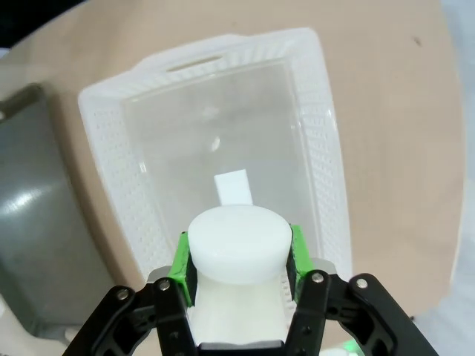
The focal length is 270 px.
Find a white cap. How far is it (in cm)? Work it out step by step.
Pixel: (237, 243)
Endpoints: (189, 244), (289, 244)
Size in pixels = 289 - 189 = 100 px
Real size: about 5.2 cm
Distance from the camera = focal length * real size / size in pixels = 270 * 5.2 / 100 = 14.0 cm
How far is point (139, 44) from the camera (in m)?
0.257
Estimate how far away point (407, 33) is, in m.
0.257
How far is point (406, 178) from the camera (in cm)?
31.3
